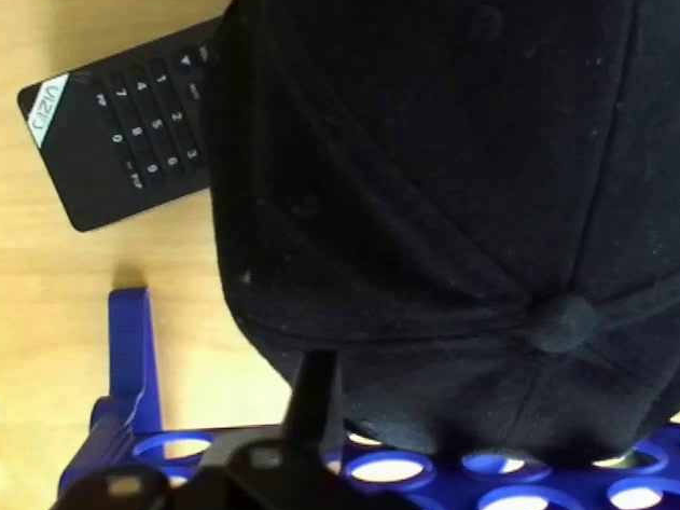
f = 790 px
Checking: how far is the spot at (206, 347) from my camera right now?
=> about 0.331 m
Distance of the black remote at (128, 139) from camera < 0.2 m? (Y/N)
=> N
